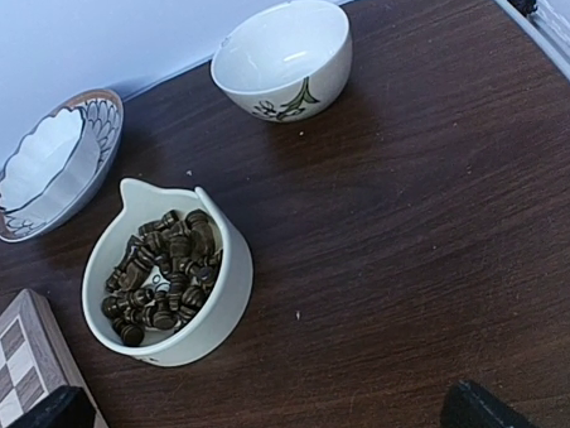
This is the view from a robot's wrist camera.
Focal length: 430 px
Query: Work out how far pixel x=273, y=272 is from the camera's viewpoint.
Result: 0.291 metres
Query: What depth does the camera see pixel x=218, y=145 at?
Result: 0.379 metres
Query: Camera distance of pixel x=154, y=275?
Result: 0.312 metres
Query: Which of pixel x=555, y=178 and pixel x=11, y=355 is at the greater distance from the camera?
Result: pixel x=11, y=355
Query: How far from the camera would you say pixel x=440, y=144 is?
Result: 0.293 metres
